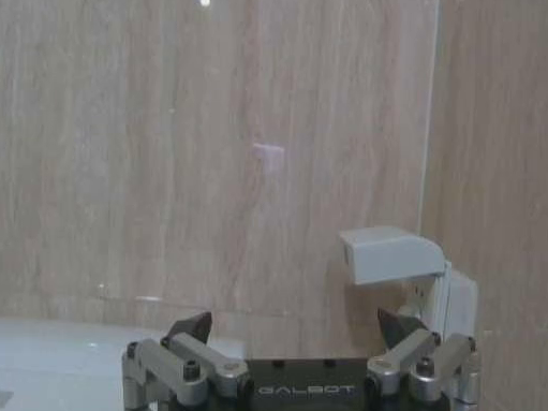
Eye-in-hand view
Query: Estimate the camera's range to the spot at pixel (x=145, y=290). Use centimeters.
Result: 50.6 centimeters.
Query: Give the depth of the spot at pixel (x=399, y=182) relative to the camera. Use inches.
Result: 20.7 inches.
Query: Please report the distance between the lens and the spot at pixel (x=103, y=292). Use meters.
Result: 0.502 meters.
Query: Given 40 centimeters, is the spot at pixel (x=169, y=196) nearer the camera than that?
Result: No.
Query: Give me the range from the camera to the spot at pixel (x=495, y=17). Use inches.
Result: 16.0 inches.
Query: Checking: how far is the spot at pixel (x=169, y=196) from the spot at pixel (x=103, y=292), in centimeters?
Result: 14.0 centimeters.
